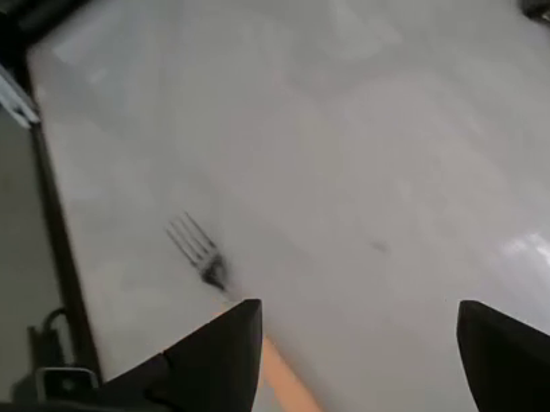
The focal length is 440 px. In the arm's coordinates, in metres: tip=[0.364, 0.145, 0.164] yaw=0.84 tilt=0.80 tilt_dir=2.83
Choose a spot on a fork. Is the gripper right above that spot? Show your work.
Fork: pixel (300, 408)
Spot straight below the gripper: (450, 368)
Error right in the image ≈ -0.088 m
Error up in the image ≈ -0.022 m
Image right, in the arm's axes = (cos(yaw), sin(yaw)) = (cos(0.84), sin(0.84)) = (0.667, 0.745)
Image up, in the arm's axes = (-sin(yaw), cos(yaw)) = (-0.745, 0.667)
Move = error right × image right + error up × image up = -0.088 × (0.667, 0.745) + (-0.022) × (-0.745, 0.667) = (-0.042, -0.080) m
Target = tip + move = (0.364, 0.145) + (-0.042, -0.080) = (0.322, 0.065) m
Length of the move = √((-0.042)² + (-0.080)²) = 0.090 m
Lined up (within 0.02 m)? 0.090 ≥ 0.02, so no
